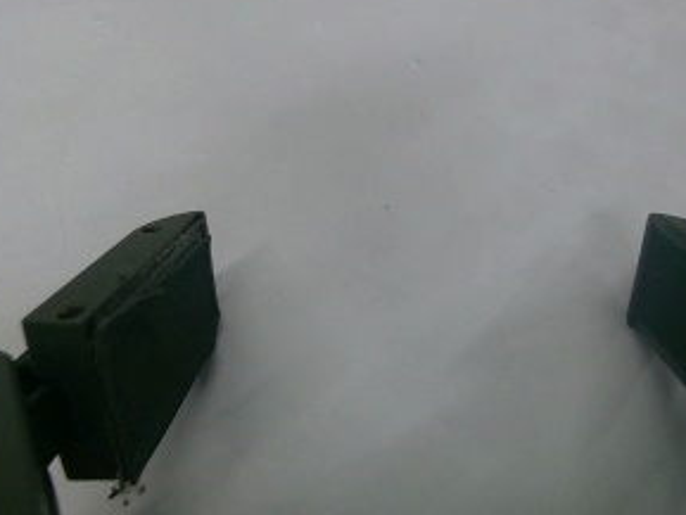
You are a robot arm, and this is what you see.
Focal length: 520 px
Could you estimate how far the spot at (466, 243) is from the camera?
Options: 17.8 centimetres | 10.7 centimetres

10.7 centimetres

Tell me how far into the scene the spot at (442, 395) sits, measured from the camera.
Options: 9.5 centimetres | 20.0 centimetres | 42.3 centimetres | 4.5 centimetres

9.5 centimetres

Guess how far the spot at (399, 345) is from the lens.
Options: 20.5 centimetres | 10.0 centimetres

10.0 centimetres

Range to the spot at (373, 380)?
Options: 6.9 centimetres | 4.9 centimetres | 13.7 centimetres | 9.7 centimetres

9.7 centimetres

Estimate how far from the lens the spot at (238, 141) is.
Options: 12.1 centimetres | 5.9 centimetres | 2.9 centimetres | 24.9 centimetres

12.1 centimetres

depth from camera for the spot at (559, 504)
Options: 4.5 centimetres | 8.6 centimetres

8.6 centimetres

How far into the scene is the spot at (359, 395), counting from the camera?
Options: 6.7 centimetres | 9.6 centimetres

9.6 centimetres

